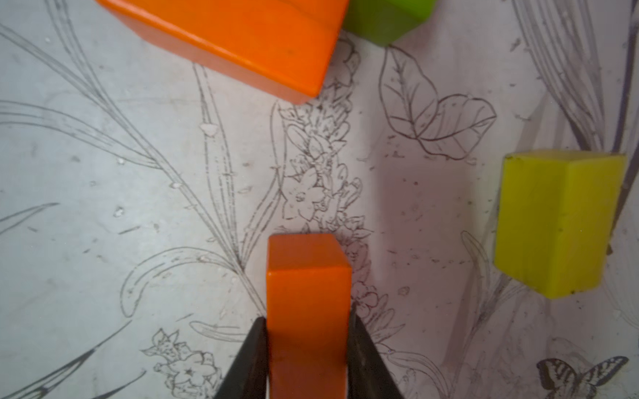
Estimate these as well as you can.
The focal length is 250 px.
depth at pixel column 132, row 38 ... 8cm
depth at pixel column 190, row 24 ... 6cm
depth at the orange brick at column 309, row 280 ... 8cm
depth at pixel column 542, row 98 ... 13cm
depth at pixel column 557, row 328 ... 18cm
